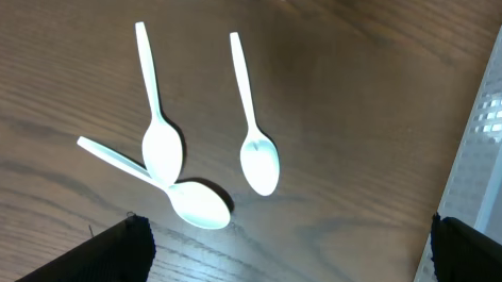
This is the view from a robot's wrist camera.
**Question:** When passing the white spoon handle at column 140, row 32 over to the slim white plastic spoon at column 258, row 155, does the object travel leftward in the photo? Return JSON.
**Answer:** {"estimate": "no"}

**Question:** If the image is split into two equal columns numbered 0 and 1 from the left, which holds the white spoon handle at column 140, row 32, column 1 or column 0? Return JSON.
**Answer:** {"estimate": "column 0"}

